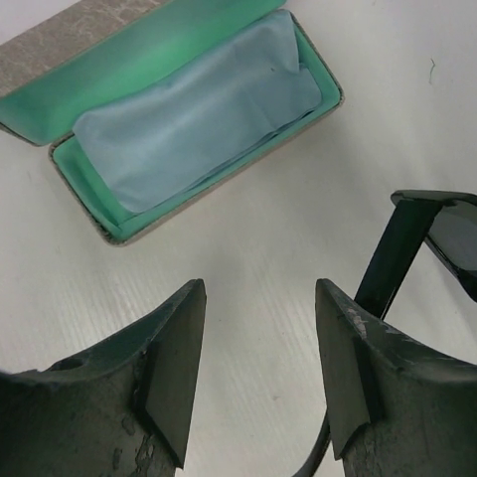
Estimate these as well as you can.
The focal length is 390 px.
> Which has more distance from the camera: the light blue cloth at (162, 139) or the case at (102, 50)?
light blue cloth
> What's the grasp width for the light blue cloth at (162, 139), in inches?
2.3
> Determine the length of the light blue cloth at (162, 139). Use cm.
13.2
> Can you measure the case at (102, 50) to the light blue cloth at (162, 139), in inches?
2.8
